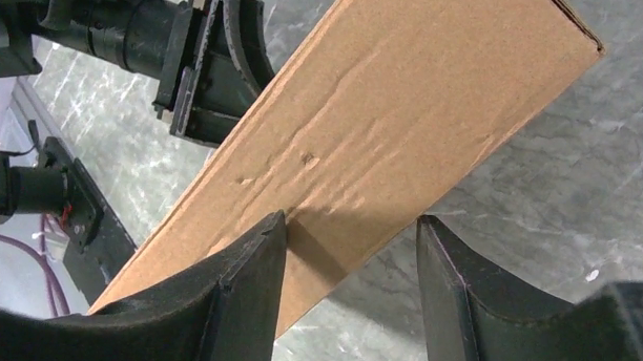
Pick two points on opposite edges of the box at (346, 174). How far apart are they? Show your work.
Actual size ≈ 5.9 cm
Edge pixels: (268, 88), (398, 232)
Size in the image = √((398 - 268)² + (232 - 88)²) = 194 px
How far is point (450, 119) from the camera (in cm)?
12.6
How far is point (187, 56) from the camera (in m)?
0.303
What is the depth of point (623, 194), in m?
0.247
